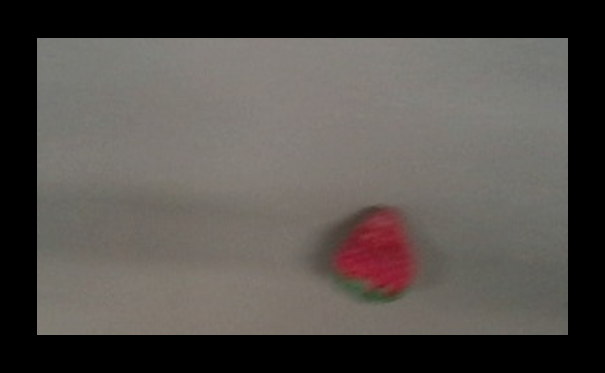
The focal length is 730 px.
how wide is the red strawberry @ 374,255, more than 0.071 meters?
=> No.
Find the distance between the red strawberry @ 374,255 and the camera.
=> 0.290 meters.
